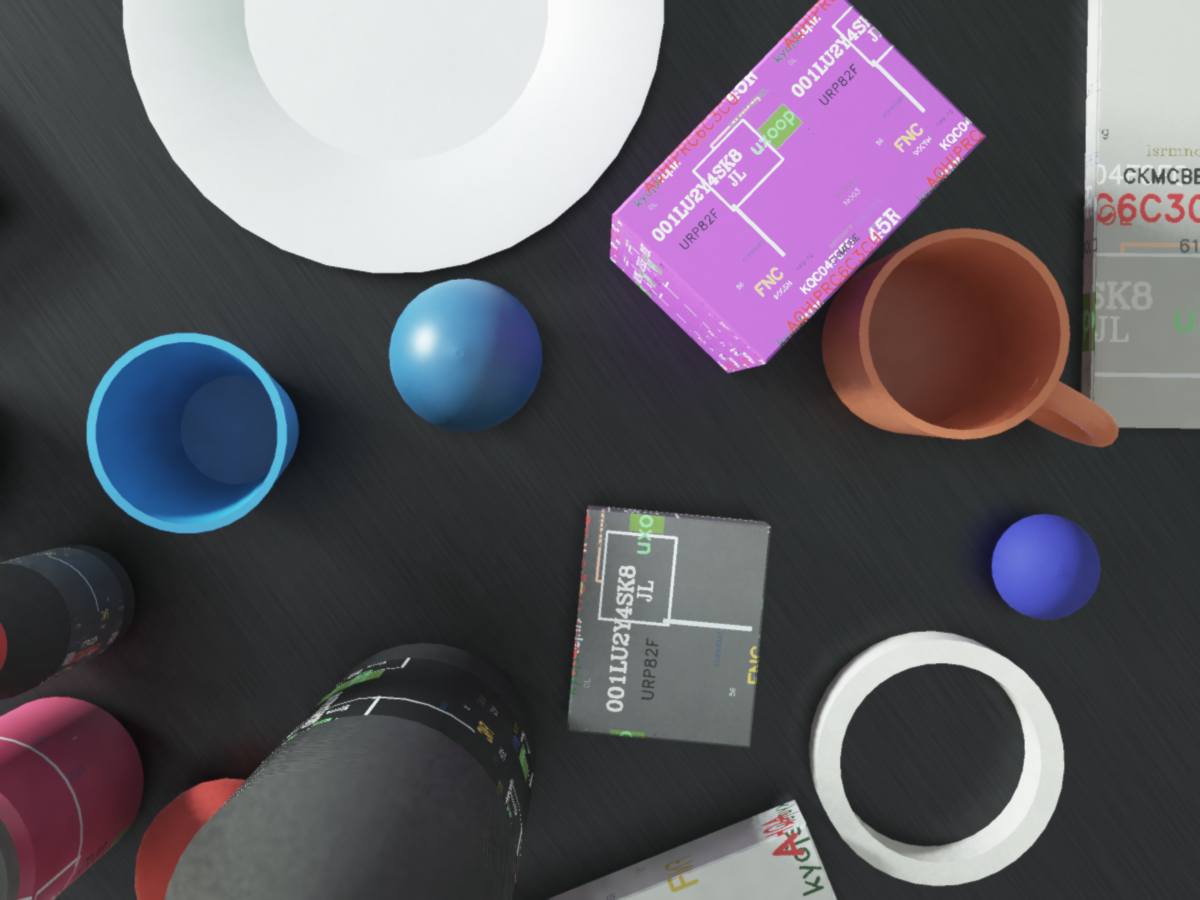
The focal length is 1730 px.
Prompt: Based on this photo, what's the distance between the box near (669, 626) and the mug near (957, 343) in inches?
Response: Roughly 6.2 inches.

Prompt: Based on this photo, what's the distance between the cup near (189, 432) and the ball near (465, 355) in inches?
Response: Roughly 5.0 inches.

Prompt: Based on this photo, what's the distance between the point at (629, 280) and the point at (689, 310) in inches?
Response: Roughly 3.9 inches.

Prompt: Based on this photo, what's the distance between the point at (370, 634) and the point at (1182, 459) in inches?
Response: Roughly 12.8 inches.

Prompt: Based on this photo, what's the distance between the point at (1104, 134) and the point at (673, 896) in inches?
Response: Roughly 13.0 inches.

